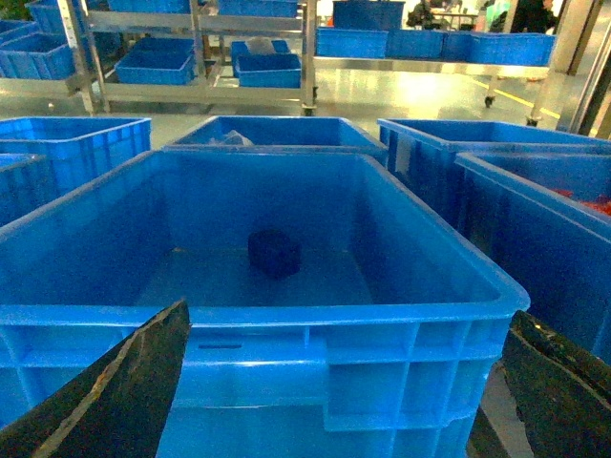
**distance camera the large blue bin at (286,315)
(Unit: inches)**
~7.0 in.

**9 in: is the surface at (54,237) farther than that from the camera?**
Yep.

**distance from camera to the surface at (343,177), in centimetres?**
~58.0 cm.

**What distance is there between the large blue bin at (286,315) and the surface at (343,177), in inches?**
~16.7 in.

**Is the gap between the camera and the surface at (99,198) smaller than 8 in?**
Nope.

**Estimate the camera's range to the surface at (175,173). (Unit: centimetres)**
~56.6 cm.

